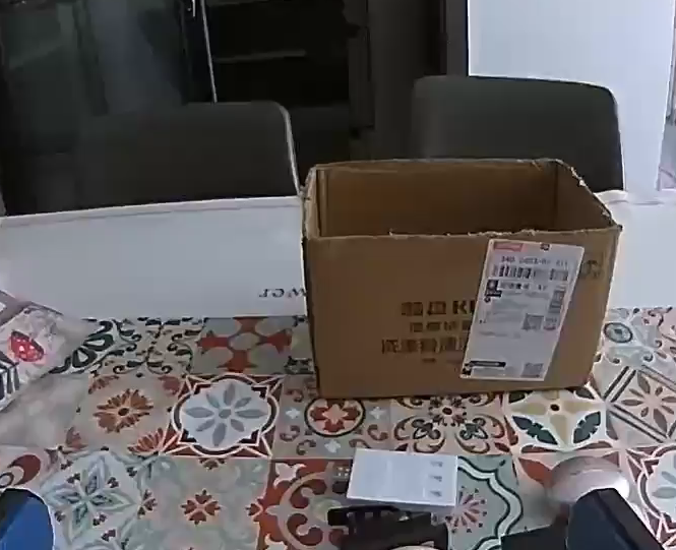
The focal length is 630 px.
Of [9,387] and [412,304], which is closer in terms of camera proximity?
[412,304]

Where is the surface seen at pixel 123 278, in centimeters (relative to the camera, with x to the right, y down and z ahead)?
(-25.6, 0.2, 71.9)

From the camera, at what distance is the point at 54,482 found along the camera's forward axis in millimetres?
443

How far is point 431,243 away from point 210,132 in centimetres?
58.7

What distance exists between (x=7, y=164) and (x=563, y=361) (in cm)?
193.2

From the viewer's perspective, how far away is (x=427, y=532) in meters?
0.37

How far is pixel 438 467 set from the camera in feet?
1.40

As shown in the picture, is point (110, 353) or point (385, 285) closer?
point (385, 285)

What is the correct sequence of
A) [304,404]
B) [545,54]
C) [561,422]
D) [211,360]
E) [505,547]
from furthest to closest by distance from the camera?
[545,54] > [211,360] > [304,404] > [561,422] > [505,547]

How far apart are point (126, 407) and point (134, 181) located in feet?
1.70

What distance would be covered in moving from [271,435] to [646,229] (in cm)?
56.7

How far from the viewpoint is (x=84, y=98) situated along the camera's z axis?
5.817ft

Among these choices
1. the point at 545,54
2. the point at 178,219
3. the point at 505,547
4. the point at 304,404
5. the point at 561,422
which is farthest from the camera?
the point at 545,54

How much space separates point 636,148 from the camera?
65.97 inches

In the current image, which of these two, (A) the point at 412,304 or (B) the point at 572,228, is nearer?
(A) the point at 412,304

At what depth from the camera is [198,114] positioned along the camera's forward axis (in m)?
0.92

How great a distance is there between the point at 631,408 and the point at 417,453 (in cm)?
19.9

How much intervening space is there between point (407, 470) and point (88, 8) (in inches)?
66.93

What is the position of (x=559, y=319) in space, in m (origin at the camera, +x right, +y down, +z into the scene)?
(0.173, 0.033, 0.467)

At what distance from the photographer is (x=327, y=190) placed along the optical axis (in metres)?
0.57

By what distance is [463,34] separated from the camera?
1.53 m

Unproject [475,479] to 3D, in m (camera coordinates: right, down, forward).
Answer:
(0.102, 0.149, 0.435)

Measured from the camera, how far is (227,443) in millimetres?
480
